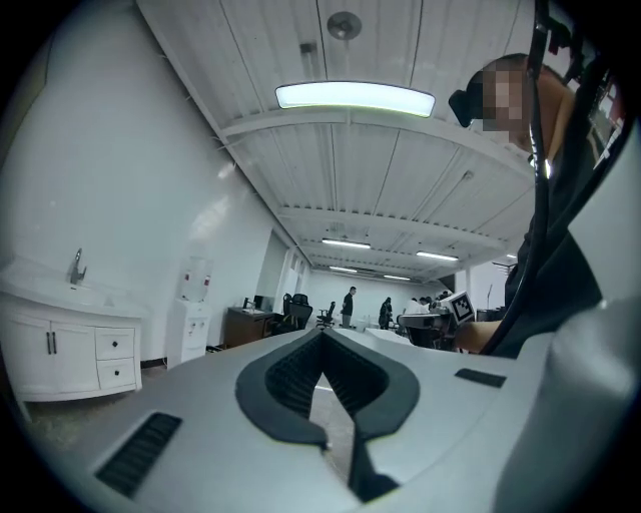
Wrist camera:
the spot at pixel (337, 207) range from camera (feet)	10
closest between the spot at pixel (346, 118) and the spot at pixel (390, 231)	spot at pixel (346, 118)
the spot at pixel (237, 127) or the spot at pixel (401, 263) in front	spot at pixel (237, 127)
